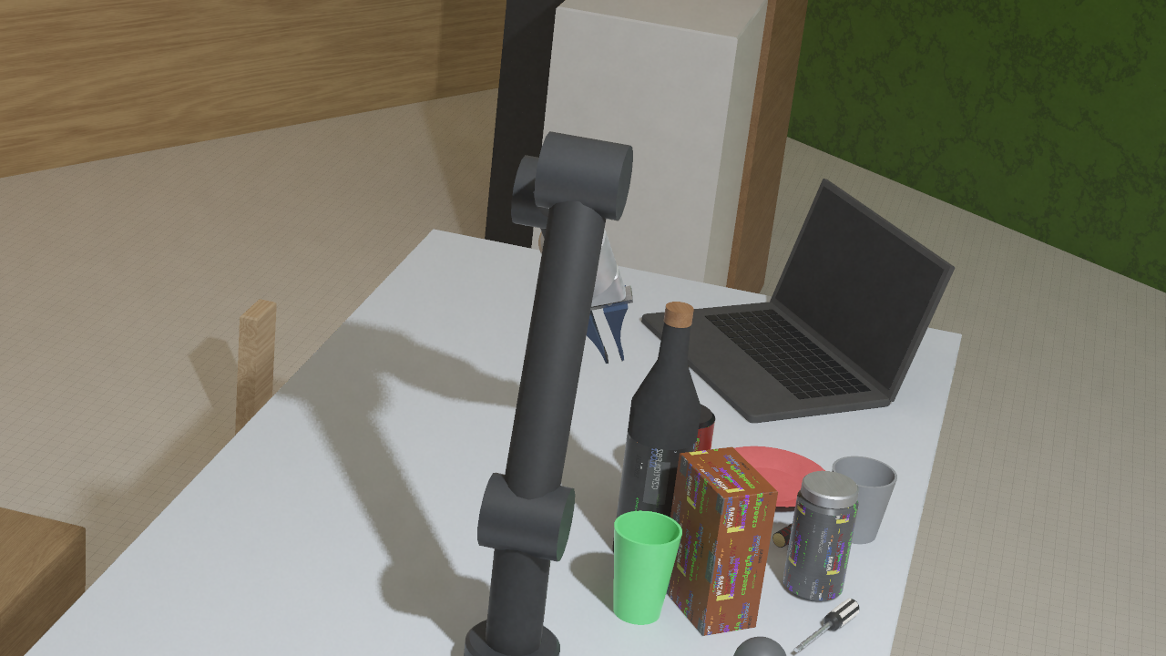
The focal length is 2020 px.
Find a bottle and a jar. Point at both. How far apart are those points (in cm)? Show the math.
Bottle: pixel (660, 421), depth ≈ 215.1 cm
Jar: pixel (821, 536), depth ≈ 216.2 cm
Gap in the image plane ≈ 21.2 cm
Depth gap = 216.2 - 215.1 = 1.1 cm
Distance = √(gap in the image plane² + depth gap²) = √(21.2² + 1.1²) = 21.2 cm
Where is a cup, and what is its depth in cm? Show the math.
Pixel: (643, 564)
Opposite edges: (647, 623), (648, 511)
Apparent size = √((648 - 647)² + (623 - 511)²) = 112 px
Real size ≈ 11.7 cm
Distance = focal length × real size / apparent size = 2020 × 11.7 / 112 = 211.0 cm
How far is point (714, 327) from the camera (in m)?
2.813
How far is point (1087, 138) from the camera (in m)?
5.605
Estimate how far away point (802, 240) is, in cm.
288.1
